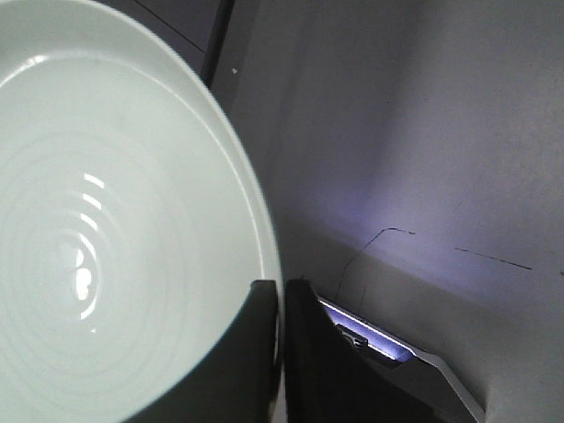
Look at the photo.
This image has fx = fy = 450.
closer to camera (the spot at pixel (360,150) vs the spot at pixel (509,329)): The spot at pixel (509,329)
larger camera distance the spot at pixel (347,125) or the spot at pixel (145,375): The spot at pixel (347,125)
distance camera to the spot at pixel (205,115): 14.4 cm
the spot at pixel (505,58) ↔ the spot at pixel (509,329) distance: 60.3 cm
